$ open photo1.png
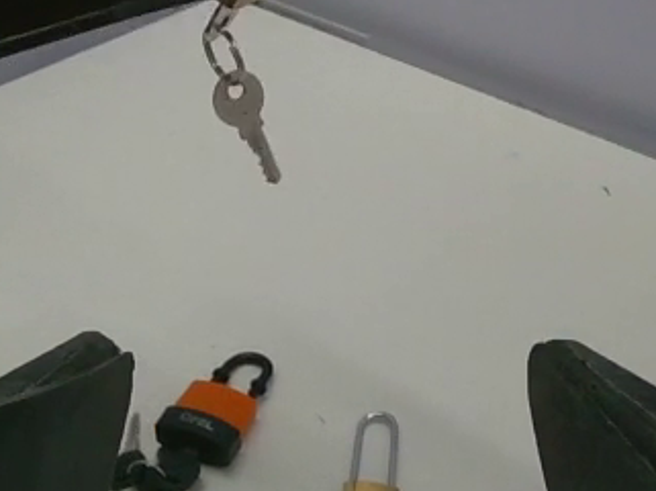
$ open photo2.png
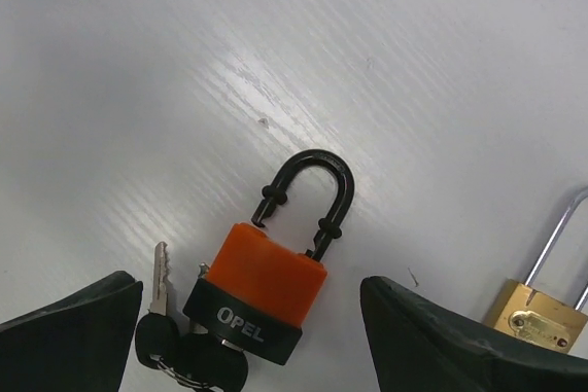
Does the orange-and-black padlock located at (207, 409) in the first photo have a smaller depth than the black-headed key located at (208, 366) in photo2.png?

no

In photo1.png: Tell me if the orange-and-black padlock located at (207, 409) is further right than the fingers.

no

